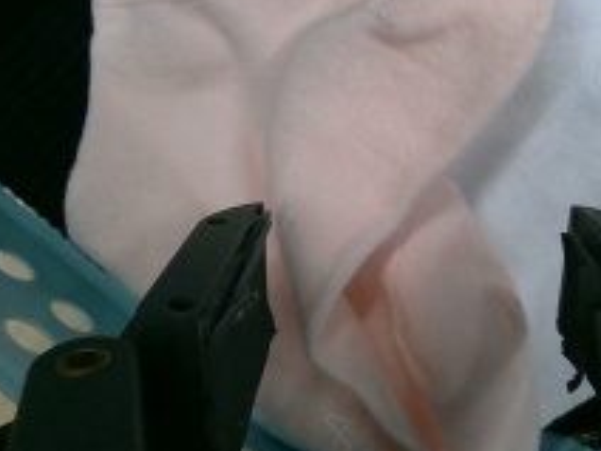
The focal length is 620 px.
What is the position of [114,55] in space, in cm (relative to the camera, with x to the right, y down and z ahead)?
(-3.8, -3.6, 13.2)

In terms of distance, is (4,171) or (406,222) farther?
(4,171)

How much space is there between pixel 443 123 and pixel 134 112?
0.216 ft

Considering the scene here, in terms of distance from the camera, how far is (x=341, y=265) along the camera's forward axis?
4.19 inches

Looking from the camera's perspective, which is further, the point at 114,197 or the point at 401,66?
the point at 114,197

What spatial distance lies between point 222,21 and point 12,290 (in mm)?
64

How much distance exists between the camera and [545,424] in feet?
0.422

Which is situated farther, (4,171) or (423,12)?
(4,171)

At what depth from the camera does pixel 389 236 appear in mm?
111

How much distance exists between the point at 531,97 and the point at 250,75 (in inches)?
2.23

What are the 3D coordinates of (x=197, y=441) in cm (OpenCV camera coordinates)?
(-1.1, 2.4, 7.0)

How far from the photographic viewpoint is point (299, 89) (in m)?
0.111

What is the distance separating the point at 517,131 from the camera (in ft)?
0.396

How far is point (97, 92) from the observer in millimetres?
133

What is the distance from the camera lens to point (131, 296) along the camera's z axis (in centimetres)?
13.7

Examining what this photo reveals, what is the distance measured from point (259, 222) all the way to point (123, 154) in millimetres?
39

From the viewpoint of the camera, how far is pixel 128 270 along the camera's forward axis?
125 millimetres

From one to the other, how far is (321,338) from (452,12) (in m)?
0.059

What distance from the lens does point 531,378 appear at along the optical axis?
0.378ft

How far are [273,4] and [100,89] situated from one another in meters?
0.041

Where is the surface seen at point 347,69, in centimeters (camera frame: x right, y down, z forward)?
(0.8, -2.7, 10.6)
